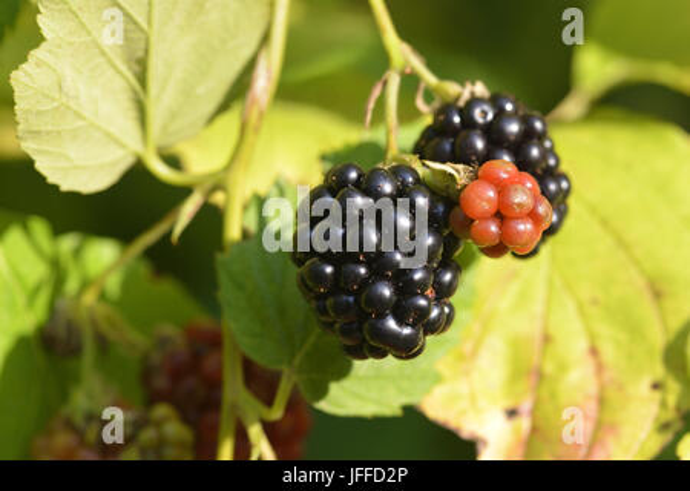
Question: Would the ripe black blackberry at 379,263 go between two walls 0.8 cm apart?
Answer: nope

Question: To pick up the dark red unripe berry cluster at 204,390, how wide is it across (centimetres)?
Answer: 1.6

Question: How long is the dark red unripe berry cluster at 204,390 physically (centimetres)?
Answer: 2.6

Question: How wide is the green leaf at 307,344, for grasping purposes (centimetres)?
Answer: 3.2

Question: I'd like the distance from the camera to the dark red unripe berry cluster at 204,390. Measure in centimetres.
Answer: 20.1

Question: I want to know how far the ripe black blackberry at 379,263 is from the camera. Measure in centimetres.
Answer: 16.0

